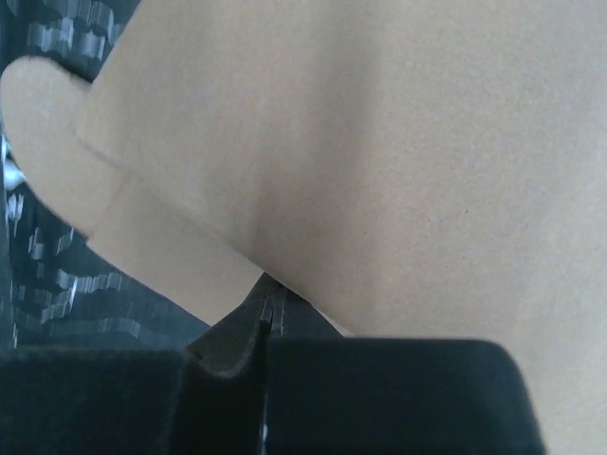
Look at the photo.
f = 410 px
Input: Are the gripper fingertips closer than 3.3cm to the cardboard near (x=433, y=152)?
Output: no
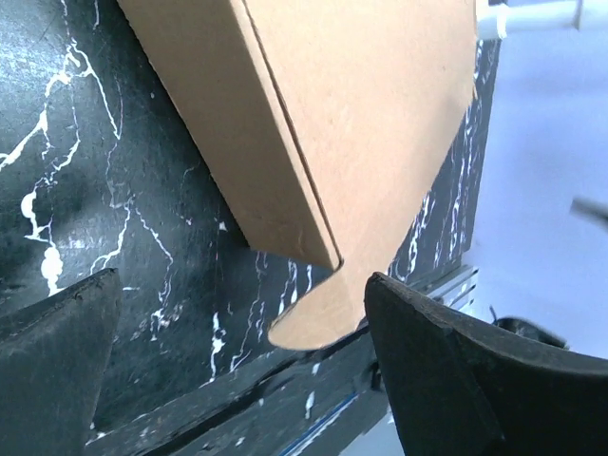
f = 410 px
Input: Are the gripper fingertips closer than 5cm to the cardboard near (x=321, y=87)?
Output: no
